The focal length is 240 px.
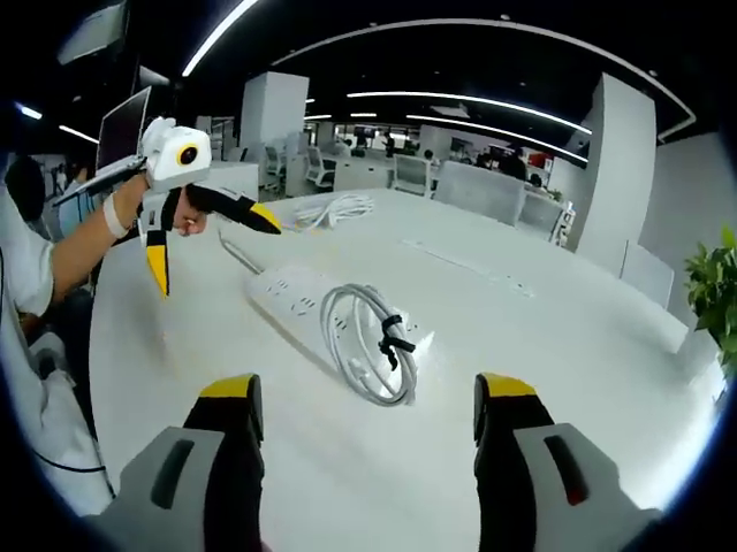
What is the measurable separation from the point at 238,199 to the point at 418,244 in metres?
0.360

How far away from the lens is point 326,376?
19.9 cm

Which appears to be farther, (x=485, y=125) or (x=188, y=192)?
(x=485, y=125)

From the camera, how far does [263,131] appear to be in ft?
12.508

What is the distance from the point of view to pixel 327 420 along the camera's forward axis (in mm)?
161

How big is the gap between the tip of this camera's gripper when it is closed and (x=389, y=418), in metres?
0.071

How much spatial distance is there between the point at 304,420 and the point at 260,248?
32.4cm

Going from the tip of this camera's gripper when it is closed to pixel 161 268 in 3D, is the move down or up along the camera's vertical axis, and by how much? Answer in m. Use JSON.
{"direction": "up", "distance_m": 0.062}

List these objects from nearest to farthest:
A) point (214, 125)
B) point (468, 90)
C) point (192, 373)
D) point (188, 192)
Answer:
point (192, 373) < point (188, 192) < point (468, 90) < point (214, 125)

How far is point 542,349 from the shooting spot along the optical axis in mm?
247

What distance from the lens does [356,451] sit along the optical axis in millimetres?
141

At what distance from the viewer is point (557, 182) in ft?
11.812

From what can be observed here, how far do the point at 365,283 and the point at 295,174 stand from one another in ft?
12.656

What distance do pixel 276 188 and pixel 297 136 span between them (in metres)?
1.043

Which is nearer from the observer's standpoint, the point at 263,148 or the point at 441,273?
the point at 441,273

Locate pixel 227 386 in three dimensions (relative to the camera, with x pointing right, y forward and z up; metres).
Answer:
(-0.062, 0.086, -0.049)

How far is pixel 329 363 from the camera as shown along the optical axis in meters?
0.212

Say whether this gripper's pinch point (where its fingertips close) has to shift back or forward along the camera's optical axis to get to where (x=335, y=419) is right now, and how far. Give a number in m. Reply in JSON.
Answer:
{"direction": "forward", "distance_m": 0.035}

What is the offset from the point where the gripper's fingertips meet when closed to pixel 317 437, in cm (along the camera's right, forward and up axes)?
(-4.9, 1.9, -6.3)

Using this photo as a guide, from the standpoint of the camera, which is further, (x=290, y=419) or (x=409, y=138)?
(x=409, y=138)

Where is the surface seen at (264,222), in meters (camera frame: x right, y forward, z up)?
(-0.120, 0.257, 0.061)

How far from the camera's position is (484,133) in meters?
3.977

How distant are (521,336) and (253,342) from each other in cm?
31.9

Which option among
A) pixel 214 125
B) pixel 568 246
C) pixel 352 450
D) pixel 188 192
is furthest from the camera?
pixel 214 125

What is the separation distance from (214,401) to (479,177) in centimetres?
130.6

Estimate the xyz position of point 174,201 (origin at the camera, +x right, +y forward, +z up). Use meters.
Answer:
(-0.213, 0.195, 0.081)

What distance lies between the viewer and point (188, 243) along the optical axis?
1.296ft
